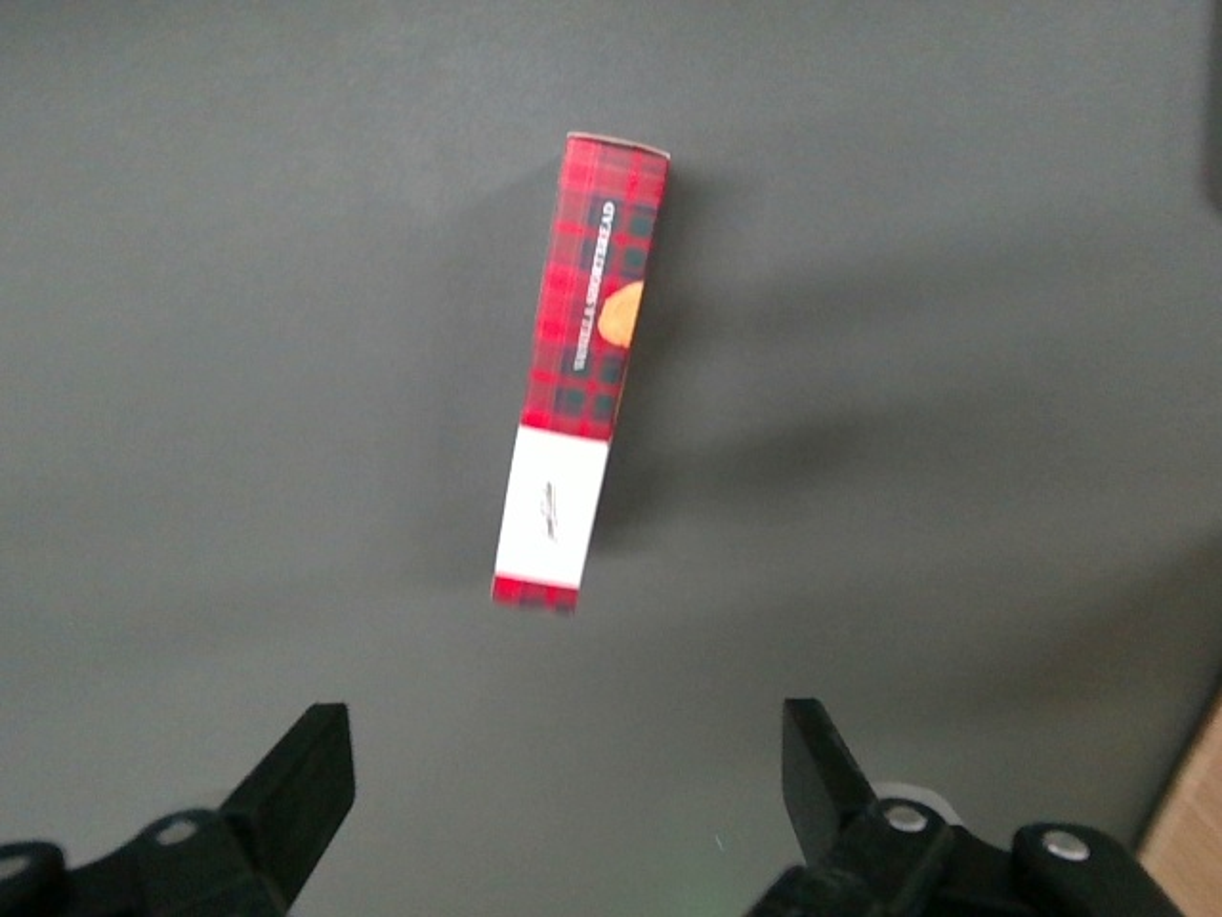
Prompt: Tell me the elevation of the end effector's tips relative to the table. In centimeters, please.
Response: The drop is 27.4 cm.

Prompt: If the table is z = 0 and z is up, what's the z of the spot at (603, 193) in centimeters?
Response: It's 9.6 cm up.

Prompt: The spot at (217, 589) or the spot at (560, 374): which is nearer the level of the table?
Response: The spot at (217, 589) is lower.

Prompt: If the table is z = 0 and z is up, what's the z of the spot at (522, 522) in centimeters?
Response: It's 9.5 cm up.

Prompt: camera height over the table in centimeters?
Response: It's 40.6 cm up.

